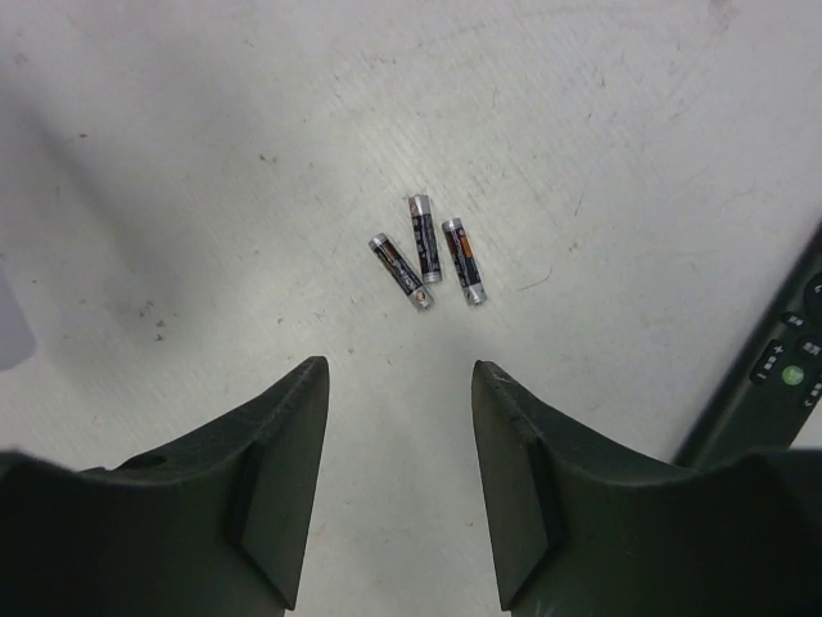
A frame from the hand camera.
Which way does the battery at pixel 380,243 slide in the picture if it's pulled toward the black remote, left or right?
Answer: right
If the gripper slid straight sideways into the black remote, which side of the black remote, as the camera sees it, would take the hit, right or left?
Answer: left
